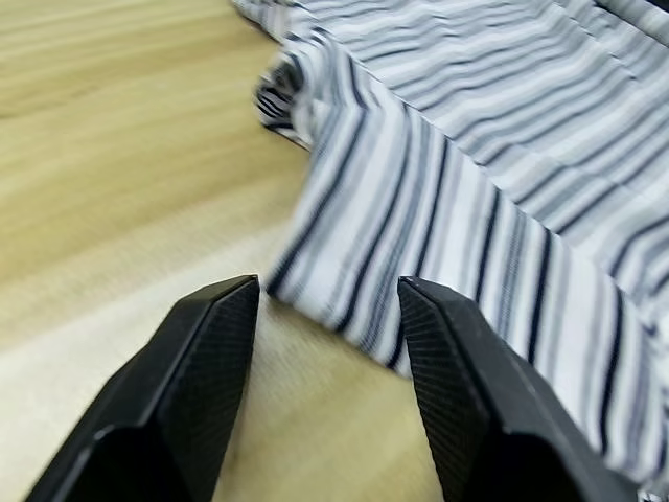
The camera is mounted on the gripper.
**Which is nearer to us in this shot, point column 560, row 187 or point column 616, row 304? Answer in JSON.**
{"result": "point column 616, row 304"}

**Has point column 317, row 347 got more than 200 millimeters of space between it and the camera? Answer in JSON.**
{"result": false}

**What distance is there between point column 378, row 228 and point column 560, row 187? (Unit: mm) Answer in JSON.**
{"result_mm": 101}

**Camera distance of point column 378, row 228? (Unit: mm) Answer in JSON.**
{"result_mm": 118}

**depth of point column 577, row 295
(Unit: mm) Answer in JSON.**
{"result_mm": 124}

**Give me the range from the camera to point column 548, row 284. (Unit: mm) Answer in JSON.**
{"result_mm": 125}

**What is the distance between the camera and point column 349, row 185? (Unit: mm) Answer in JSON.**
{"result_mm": 122}

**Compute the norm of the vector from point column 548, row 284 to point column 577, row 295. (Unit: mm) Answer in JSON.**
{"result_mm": 12}

